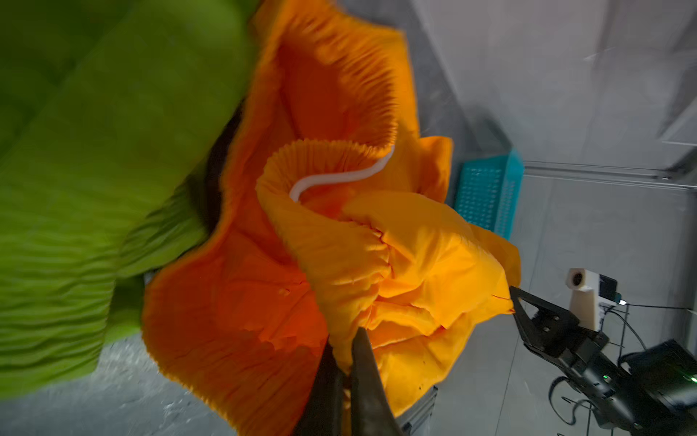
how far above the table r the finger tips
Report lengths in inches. 5.9 in
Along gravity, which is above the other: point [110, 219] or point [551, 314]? point [551, 314]
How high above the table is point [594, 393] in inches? 10.8 in
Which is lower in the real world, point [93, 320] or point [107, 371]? point [107, 371]
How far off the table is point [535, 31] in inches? 5.1 in
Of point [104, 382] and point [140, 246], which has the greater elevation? point [140, 246]
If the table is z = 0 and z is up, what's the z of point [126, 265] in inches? 1.5 in
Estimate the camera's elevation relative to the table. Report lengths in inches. 8.0 in
